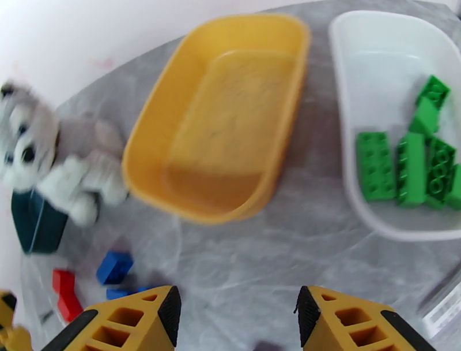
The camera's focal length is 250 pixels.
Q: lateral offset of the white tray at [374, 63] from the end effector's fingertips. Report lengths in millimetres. Right 168 millimetres.
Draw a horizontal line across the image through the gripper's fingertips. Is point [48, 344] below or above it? Below.
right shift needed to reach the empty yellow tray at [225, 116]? No.
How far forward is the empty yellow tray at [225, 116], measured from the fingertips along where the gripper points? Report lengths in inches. 9.0 inches.
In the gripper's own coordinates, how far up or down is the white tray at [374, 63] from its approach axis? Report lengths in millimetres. Up 100 millimetres.
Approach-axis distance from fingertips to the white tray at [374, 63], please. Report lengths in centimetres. 21.7 centimetres.
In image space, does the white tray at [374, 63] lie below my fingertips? No.
